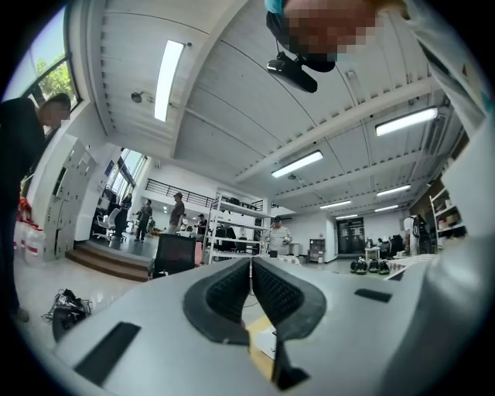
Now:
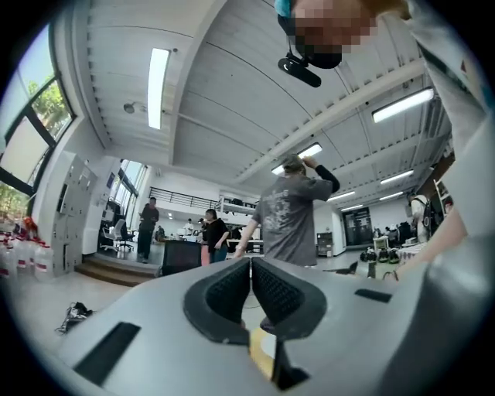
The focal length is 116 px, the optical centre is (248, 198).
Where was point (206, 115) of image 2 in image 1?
[213, 112]
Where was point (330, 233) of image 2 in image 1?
[323, 240]
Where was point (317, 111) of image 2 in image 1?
[322, 120]
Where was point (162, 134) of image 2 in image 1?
[167, 126]
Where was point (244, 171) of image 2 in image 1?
[244, 171]
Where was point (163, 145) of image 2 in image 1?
[166, 137]
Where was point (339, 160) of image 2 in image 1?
[338, 169]
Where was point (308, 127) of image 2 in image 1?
[312, 134]
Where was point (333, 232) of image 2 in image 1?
[326, 239]
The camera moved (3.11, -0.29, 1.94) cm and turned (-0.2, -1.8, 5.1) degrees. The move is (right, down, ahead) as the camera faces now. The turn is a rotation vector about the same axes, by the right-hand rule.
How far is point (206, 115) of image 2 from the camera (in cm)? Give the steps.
In image 1: (213, 112)
Lens distortion: too large to triangulate
Estimated depth ≈ 160.3 cm
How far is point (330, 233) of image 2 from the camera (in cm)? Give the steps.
In image 1: (323, 240)
Lens distortion: too large to triangulate
Estimated depth ≈ 488.6 cm
